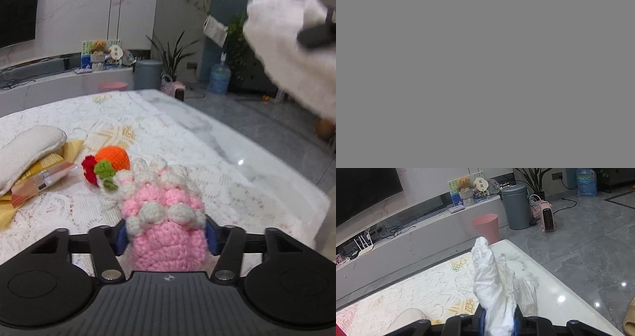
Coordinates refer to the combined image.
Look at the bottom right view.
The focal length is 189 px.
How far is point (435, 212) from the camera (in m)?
1.809
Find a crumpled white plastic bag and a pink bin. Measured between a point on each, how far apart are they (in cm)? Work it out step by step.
Crumpled white plastic bag: pixel (495, 285), depth ≈ 12.3 cm
Pink bin: pixel (486, 226), depth ≈ 144.1 cm
Difference across the image ≈ 32.1 cm
Depth difference = 144.1 - 12.3 = 131.8 cm
Straight-line distance = √(difference across the image² + depth difference²) = √(32.1² + 131.8²) = 135.7 cm
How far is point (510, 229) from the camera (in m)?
1.807
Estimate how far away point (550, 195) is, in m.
2.209
